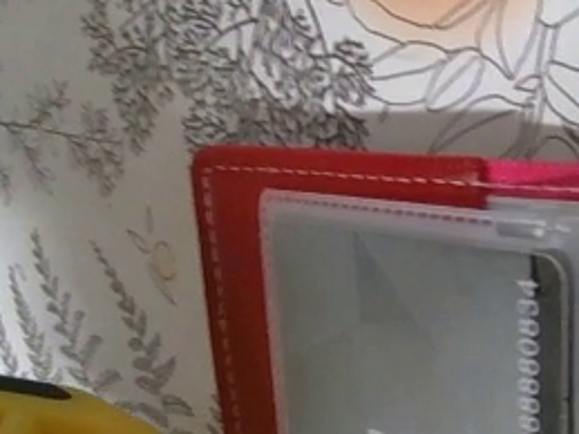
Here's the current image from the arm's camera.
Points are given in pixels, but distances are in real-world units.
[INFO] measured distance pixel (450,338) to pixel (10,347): 6.5 inches
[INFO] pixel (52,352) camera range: 8.7 inches
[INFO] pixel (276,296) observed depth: 5.3 inches
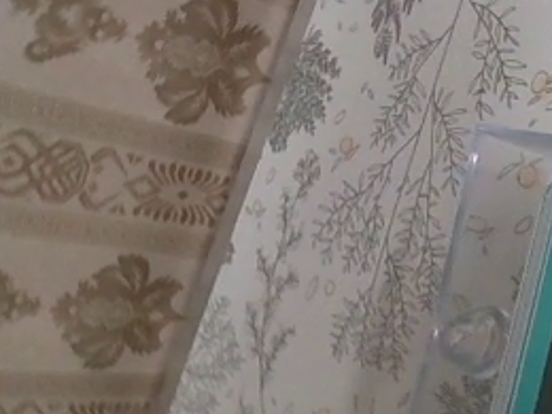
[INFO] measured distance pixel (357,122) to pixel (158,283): 6.3 inches
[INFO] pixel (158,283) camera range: 18.1 inches
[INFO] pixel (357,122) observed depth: 14.4 inches
